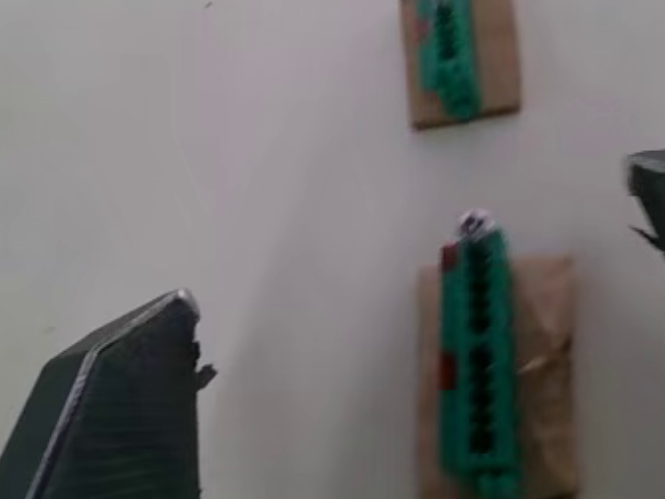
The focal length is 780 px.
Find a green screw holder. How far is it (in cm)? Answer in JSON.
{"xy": [475, 290], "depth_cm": 12.4}
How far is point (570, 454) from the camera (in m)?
0.113
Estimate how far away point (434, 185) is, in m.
0.154
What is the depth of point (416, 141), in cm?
16.2
